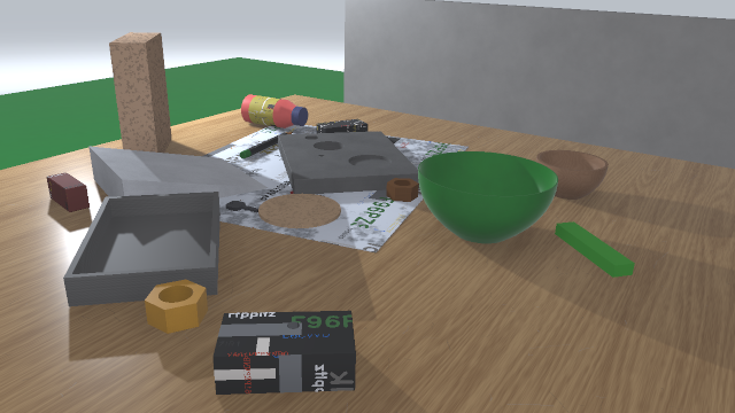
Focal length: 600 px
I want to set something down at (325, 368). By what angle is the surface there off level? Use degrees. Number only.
90

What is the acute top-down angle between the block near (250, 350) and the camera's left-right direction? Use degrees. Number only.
5

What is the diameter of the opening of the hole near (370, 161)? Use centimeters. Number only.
5.5

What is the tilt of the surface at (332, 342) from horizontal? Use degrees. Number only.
0

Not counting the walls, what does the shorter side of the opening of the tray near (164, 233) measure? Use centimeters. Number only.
10.2

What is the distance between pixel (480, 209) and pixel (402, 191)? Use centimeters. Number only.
15.7

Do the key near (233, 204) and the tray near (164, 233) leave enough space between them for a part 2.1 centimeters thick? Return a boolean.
false

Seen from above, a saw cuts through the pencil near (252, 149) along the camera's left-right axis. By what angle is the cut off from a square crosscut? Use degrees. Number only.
23

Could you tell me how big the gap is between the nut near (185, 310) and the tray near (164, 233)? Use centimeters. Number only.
0.6

